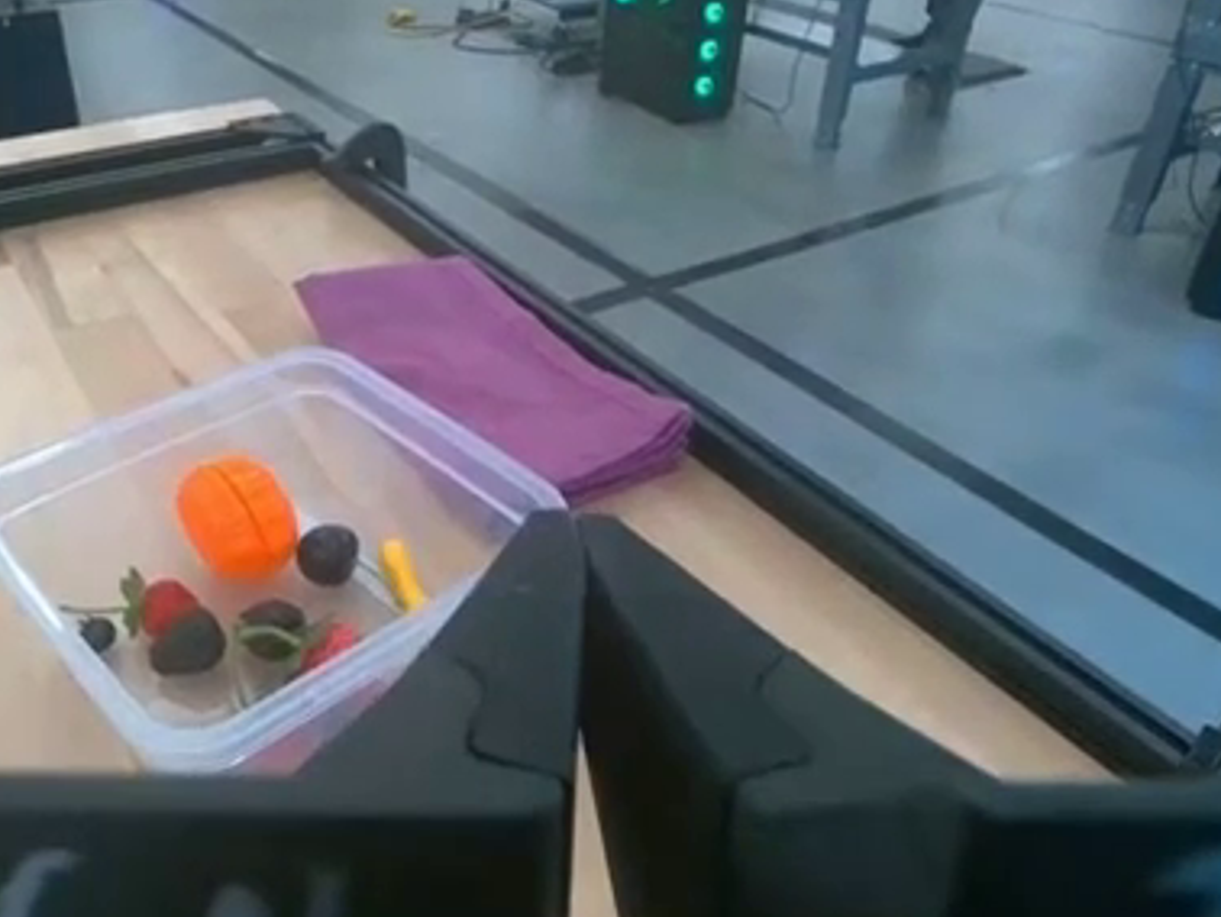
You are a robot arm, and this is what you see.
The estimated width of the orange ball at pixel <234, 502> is 4 cm.
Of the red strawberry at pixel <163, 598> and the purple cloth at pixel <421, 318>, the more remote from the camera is the purple cloth.
